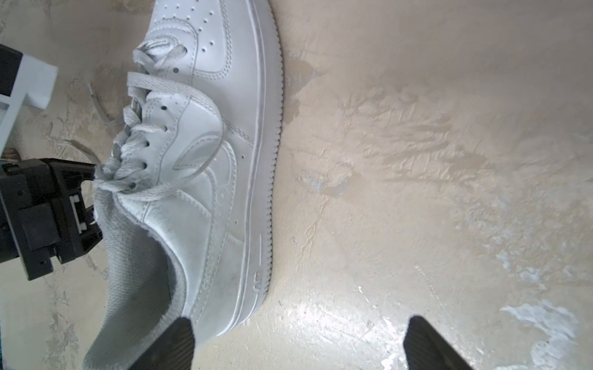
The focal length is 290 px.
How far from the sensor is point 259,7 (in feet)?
0.69

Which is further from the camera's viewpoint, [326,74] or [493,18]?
[326,74]

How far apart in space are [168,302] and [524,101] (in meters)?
0.24

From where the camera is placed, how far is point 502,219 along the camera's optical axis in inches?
6.60

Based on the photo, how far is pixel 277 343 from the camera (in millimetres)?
251

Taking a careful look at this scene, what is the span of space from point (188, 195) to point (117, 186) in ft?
0.12

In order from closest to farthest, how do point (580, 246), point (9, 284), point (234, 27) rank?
point (580, 246), point (234, 27), point (9, 284)

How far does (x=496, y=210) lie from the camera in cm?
16.9

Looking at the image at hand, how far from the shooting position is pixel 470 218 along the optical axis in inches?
6.91

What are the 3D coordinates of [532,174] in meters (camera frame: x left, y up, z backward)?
(-0.132, 0.006, -0.159)

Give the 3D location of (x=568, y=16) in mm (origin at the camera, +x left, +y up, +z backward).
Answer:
(-143, 83, -146)

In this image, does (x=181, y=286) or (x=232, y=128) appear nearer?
(x=181, y=286)

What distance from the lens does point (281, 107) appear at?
0.23 metres

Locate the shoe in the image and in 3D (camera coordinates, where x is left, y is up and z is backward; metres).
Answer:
[213,143], at (0.054, 0.026, -0.187)

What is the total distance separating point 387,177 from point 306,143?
6.6 cm

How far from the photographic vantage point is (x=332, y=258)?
22.0 centimetres

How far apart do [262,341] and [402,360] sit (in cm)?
11.8

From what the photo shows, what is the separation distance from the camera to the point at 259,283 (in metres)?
0.23
